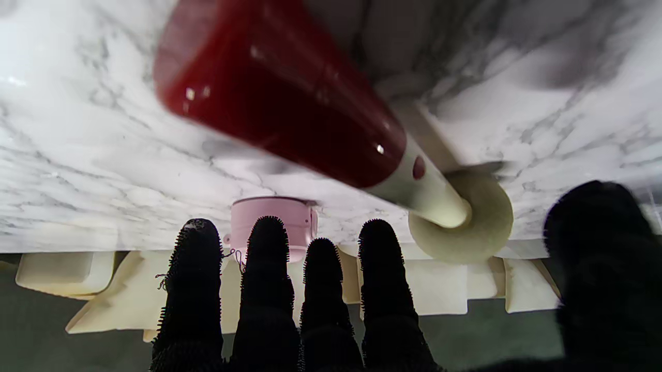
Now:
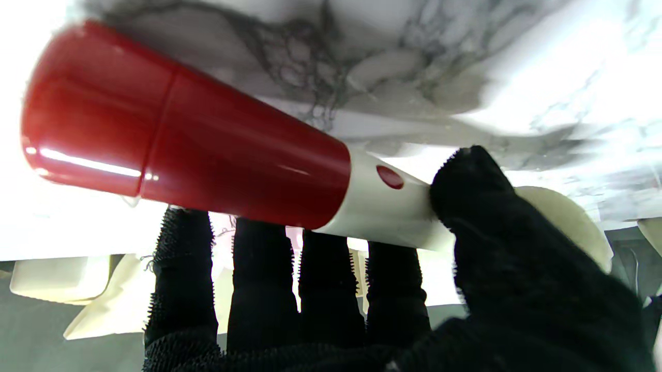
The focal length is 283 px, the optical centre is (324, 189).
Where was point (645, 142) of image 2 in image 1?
[625, 157]
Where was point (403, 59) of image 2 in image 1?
[413, 80]
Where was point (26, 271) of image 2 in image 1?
[32, 264]
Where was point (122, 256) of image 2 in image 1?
[126, 254]
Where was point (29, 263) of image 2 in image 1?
[34, 257]
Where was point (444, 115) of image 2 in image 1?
[445, 127]
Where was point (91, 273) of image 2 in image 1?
[96, 269]
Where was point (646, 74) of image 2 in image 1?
[617, 98]
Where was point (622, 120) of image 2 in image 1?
[601, 137]
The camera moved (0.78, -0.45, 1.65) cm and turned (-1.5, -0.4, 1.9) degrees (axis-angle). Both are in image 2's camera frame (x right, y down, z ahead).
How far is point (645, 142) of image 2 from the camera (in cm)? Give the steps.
Match in image 1: (625, 157)
Lens distortion: too large to triangulate
Depth ~ 15.9 cm
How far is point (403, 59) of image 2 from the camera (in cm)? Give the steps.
Match in image 1: (413, 80)
Lens distortion: small
Without the rotation = (413, 80) rotated by (1.5, 0.4, -1.9) degrees = (412, 68)
Shift in x = 412 - 403 = 9 px, too small to triangulate
Depth ~ 7.8 cm
